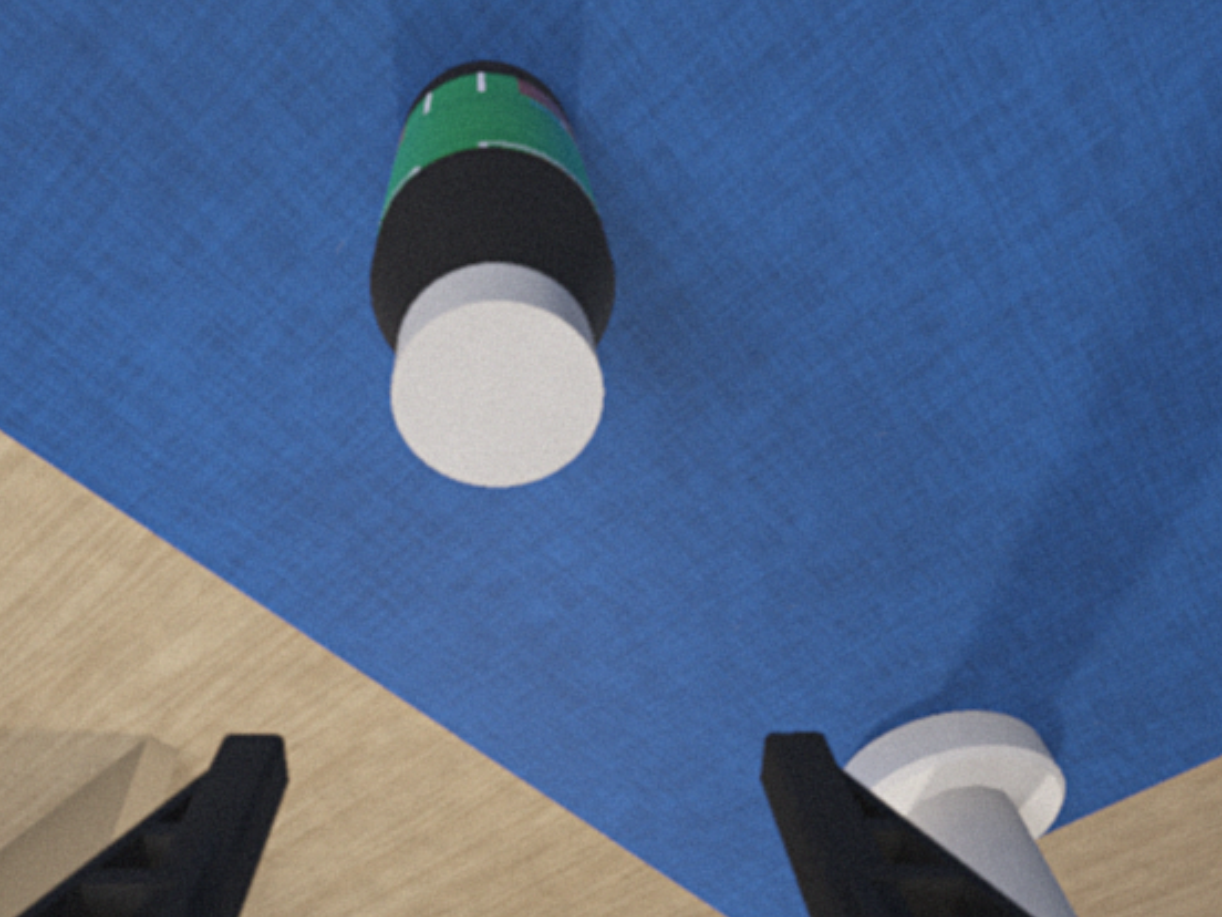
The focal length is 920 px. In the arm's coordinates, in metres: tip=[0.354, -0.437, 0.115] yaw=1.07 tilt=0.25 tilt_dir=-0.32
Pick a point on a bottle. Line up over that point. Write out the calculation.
Bottle: pixel (492, 280)
Where the gripper would land: (507, 419)
Gap right in the picture ≈ -0.002 m
Gap up in the picture ≈ 0.031 m
Picture right, in the arm's axes = (cos(yaw), sin(yaw)) = (cos(1.07), sin(1.07)) = (0.480, 0.877)
Picture up, in the arm's axes = (-sin(yaw), cos(yaw)) = (-0.877, 0.480)
Move = gap right * picture right + gap up * picture up = -0.002 * (0.480, 0.877) + 0.031 * (-0.877, 0.480) = (-0.028, 0.013) m
Target = tip + move = (0.354, -0.437) + (-0.028, 0.013) = (0.326, -0.424) m
Distance to move = sqrt((-0.028)^2 + 0.013^2) = 0.031 m
Lined up before moving (within 0.02 m)? 0.031 >= 0.02, so no
